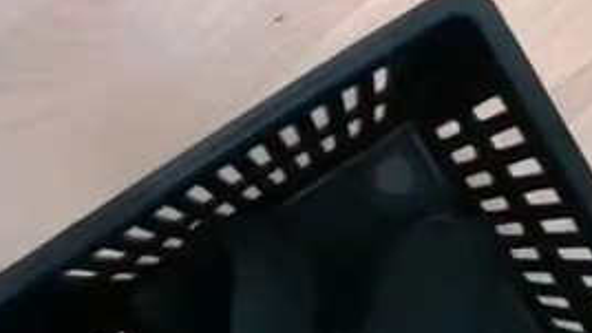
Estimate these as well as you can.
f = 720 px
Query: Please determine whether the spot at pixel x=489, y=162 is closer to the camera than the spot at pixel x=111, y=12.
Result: Yep
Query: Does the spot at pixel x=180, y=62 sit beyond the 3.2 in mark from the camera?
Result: Yep
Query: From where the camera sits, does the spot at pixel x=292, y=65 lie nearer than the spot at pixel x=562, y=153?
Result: Nope
